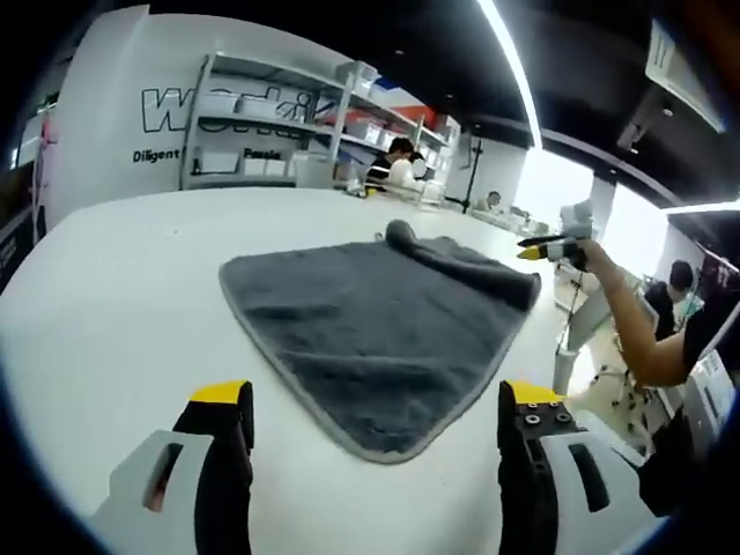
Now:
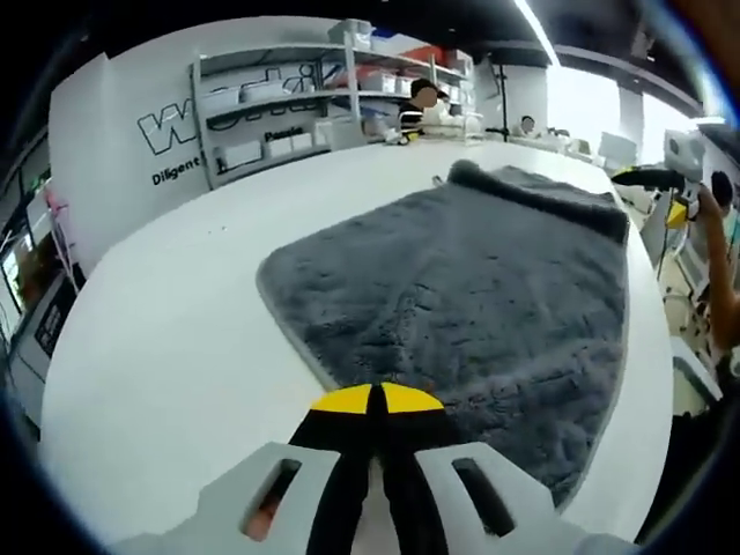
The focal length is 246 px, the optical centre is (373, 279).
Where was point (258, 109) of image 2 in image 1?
[247, 123]
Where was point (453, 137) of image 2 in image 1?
[410, 199]
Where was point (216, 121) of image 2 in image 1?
[207, 122]
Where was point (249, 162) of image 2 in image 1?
[222, 172]
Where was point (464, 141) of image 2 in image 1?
[418, 205]
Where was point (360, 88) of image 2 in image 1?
[344, 131]
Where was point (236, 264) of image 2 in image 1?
[176, 266]
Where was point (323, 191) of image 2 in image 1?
[266, 225]
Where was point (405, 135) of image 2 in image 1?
[366, 189]
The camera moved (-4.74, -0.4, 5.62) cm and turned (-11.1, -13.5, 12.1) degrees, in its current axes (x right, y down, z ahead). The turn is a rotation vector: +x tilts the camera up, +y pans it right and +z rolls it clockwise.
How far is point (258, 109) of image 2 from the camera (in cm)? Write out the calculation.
Same point in image 1: (247, 123)
Lens distortion: too large to triangulate
Depth by eye: about 200.7 cm
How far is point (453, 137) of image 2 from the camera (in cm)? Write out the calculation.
Same point in image 1: (410, 199)
Lens distortion: too large to triangulate
Depth by eye: about 108.3 cm
